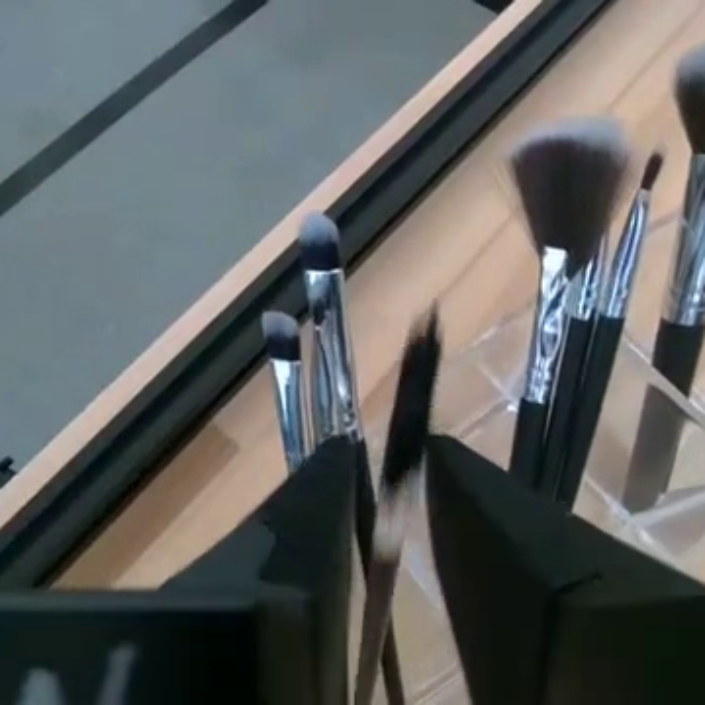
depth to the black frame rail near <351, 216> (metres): 0.26
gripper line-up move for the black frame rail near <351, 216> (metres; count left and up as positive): [+0.00, +0.02]
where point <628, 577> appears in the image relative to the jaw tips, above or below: below
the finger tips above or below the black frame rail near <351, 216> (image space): below
